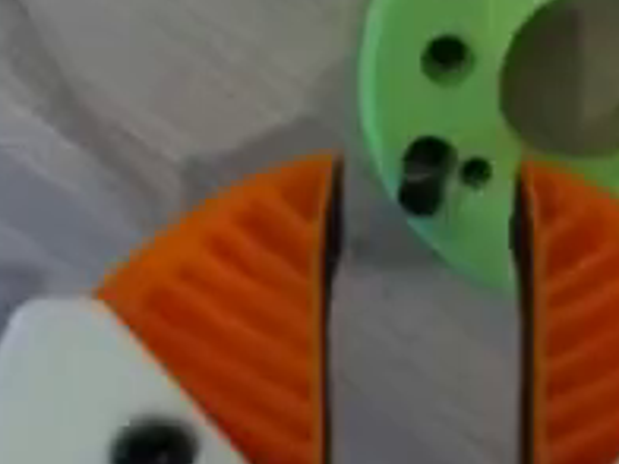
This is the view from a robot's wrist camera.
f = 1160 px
How far is it from the spot at (96, 446) over to the spot at (178, 333)? (in centimetres) No need to be exact. Write numbers in words. -> Two centimetres
Distance of the spot at (45, 99) from the lens? (in centimetres) No need to be exact. Write numbers in words. -> Twenty-three centimetres
Which is at less depth: the spot at (184, 370) or the spot at (418, 389)? -> The spot at (184, 370)
Would the spot at (96, 446) be more than 26 centimetres from the camera in this shot? (yes/no) -> No
Estimate depth: the spot at (178, 333). (in centimetres) No need to be exact. Write numbers in words. -> Sixteen centimetres
Tell me the distance between the spot at (184, 370) and the spot at (45, 99). (in centimetres) No need to be exact. Write numbers in words. -> Nine centimetres
how far the spot at (20, 269) from the spot at (418, 389)
(in centimetres) No need to be exact. Write numbers in words. -> Nine centimetres
Distance of the spot at (317, 389) from camera < 10 centimetres? (yes/no) -> No
